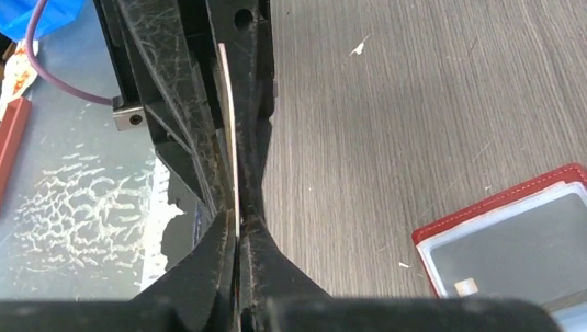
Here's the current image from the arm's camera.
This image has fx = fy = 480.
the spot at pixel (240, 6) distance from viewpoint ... 170 millimeters
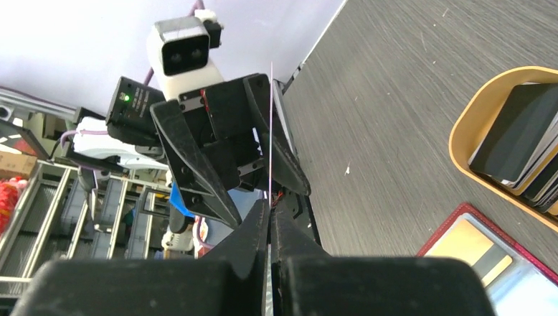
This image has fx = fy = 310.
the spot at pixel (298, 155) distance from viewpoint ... 623 millimeters
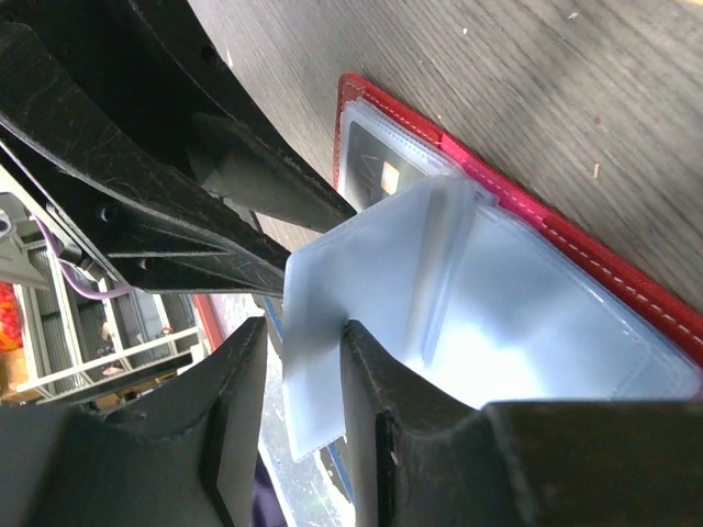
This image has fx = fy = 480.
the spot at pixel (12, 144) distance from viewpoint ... 124 millimeters
